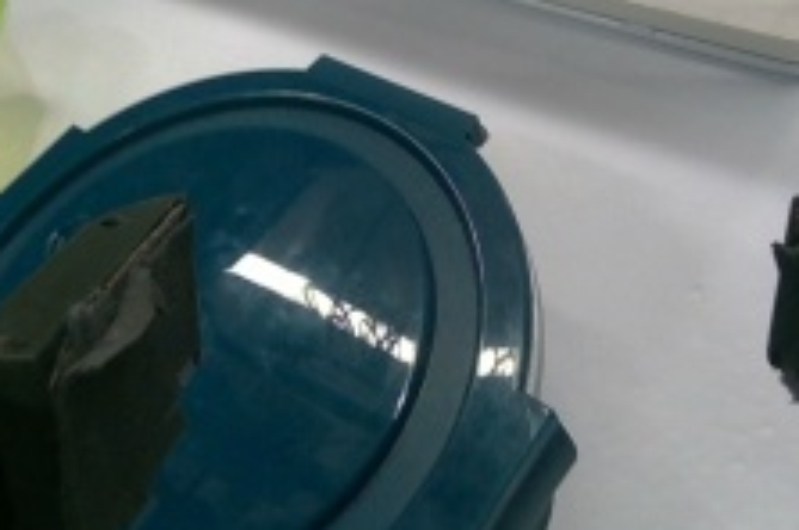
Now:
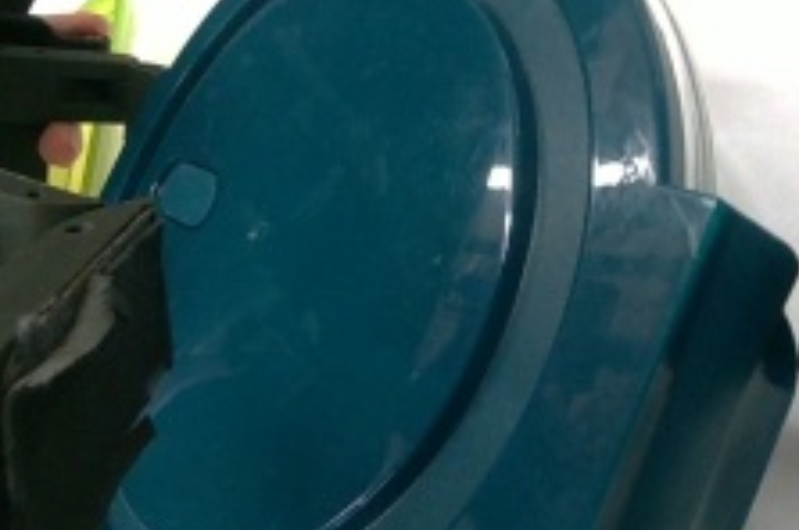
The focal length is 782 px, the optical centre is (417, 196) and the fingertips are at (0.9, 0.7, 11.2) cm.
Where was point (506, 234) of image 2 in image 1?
[400, 393]
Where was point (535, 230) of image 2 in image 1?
[423, 389]
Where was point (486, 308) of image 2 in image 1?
[376, 443]
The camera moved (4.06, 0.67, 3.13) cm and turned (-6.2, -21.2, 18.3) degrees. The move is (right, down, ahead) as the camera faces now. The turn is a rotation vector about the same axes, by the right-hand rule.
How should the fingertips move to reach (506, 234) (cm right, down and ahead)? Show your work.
Match in image 1: (400, 393)
Lens distortion: small
Without the rotation = (400, 393) rotated by (6.2, 21.2, -18.3) degrees = (748, 264)
Parallax in x = 748 - 506 = 242 px
Pixels from centre = 748 - 417 = 331 px
Depth = (focal length × move right - pixels from centre × move ahead) / parallax = (782 × 4.06 - 331 × 3.13) / 242 = (3174.92 - 1036.03) / 242 = 2138.89 / 242 = 8.8 cm
Right of the camera = (x - centre x) × depth / focal length = (506 - 417) × 8.8 / 782 = 1.0 cm
Down from the camera = (y - centre y) × depth / focal length = (234 - 196) × 8.8 / 782 = 0.4 cm
From the fingertips = (right, down, depth) - fingertips = (1.0, 0.4, 8.8) - (0.9, 0.7, 11.2) = (0.1, -0.3, -2.4) cm
Between the fingers? yes
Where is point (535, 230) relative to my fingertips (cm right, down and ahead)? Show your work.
Match in image 1: (423, 389)
Lens distortion: small
Without the rotation = (423, 389) rotated by (6.2, 21.2, -18.3) degrees = (772, 254)
Parallax in x = 772 - 535 = 237 px
Pixels from centre = 772 - 417 = 355 px
Depth = (focal length × move right - pixels from centre × move ahead) / parallax = (782 × 4.06 - 355 × 3.13) / 237 = (3174.92 - 1111.15) / 237 = 2063.77 / 237 = 8.7 cm
Right of the camera = (x - centre x) × depth / focal length = (535 - 417) × 8.7 / 782 = 1.3 cm
Down from the camera = (y - centre y) × depth / focal length = (230 - 196) × 8.7 / 782 = 0.4 cm
From the fingertips = (right, down, depth) - fingertips = (1.3, 0.4, 8.7) - (0.9, 0.7, 11.2) = (0.4, -0.3, -2.5) cm
Between the fingers? maybe
